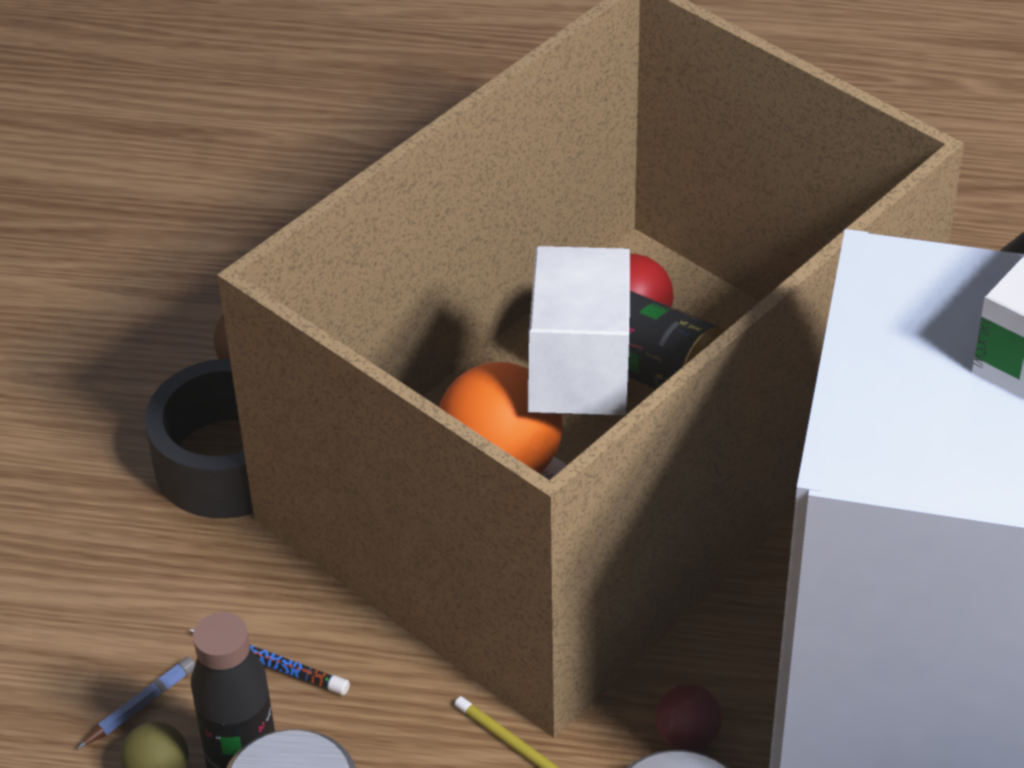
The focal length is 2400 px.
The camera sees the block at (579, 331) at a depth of 137 cm.
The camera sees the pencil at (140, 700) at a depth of 145 cm.
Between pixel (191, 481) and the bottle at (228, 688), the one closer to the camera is the bottle at (228, 688).
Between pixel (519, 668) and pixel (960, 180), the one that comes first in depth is pixel (519, 668).
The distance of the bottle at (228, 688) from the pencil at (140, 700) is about 14 cm.
